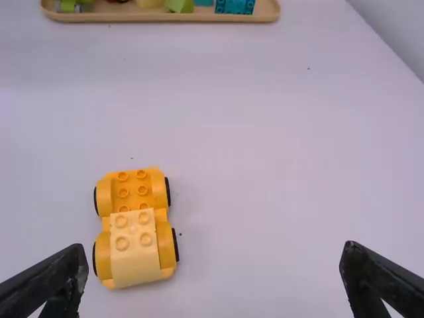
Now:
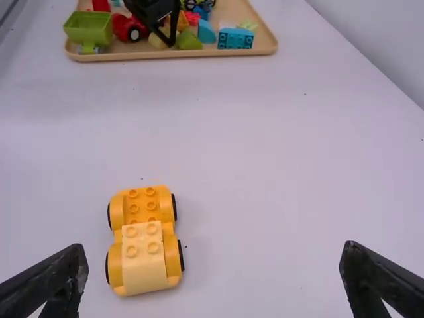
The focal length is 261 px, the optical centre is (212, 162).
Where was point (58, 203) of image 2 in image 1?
[38, 184]
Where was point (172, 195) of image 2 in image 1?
[166, 178]
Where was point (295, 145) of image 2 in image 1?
[297, 124]
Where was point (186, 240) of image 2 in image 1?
[180, 227]
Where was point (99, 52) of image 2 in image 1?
[80, 10]
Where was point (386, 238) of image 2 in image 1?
[388, 225]
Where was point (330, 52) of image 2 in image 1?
[336, 22]
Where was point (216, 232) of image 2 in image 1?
[213, 218]
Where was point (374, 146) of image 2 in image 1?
[379, 128]
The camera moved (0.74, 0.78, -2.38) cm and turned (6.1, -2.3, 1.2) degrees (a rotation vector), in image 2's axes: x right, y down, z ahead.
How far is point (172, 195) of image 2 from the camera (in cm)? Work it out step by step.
Match in image 1: (166, 178)
Lens distortion: small
With the camera's turn undone = (166, 178) rotated by (-6.1, 2.3, -1.2) degrees = (177, 207)
Disparity in y = 207 - 195 = 12 px
Pixels from centre = 207 - 162 = 45 px
Depth = (focal length * move down - pixels from centre * move ahead) / disparity = (261 * 0.78 - 45 * (-2.38)) / 12 = (203.58 - (-107.1)) / 12 = 310.68 / 12 = 25.9 cm
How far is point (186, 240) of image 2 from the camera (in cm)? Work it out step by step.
Match in image 1: (180, 227)
Lens distortion: small
With the camera's turn undone = (180, 227) rotated by (-6.1, 2.3, -1.2) degrees = (191, 258)
Disparity in y = 258 - 240 = 18 px
Pixels from centre = 258 - 162 = 96 px
Depth = (focal length * move down - pixels from centre * move ahead) / disparity = (261 * 0.78 - 96 * (-2.38)) / 18 = (203.58 - (-228.48)) / 18 = 432.06 / 18 = 24.0 cm
